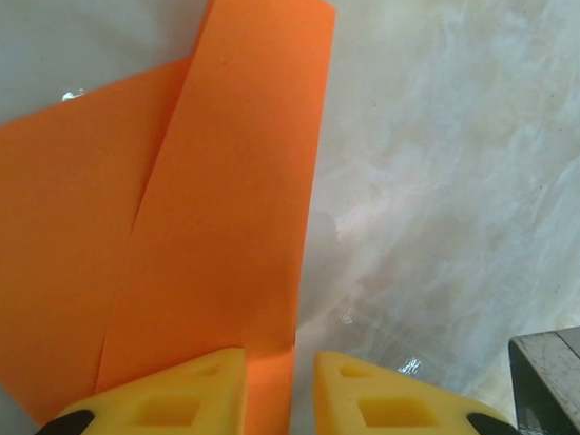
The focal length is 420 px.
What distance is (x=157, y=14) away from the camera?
0.064m

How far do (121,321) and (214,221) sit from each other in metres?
0.025

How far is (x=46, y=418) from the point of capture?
6.9 cm

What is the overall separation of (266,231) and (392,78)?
48mm

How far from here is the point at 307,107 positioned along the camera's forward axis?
8.4 centimetres

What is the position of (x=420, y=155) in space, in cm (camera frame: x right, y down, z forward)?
(3.6, -1.7, 11.5)

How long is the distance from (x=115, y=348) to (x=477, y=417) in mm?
61

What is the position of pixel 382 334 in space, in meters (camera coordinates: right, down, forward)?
(0.028, 0.036, 0.128)

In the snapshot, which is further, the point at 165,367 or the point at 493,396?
the point at 493,396

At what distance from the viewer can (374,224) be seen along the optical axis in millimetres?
111

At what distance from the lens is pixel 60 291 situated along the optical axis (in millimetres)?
66

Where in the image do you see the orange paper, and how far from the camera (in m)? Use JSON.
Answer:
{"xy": [211, 226], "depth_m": 0.079}

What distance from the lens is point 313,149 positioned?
0.290ft

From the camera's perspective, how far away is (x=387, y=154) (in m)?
0.106

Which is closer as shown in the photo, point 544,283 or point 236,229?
point 236,229

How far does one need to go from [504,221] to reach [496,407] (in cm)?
11.3

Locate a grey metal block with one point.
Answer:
(568, 384)

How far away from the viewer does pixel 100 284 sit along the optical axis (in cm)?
6.9

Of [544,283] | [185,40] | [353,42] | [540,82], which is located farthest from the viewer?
[544,283]
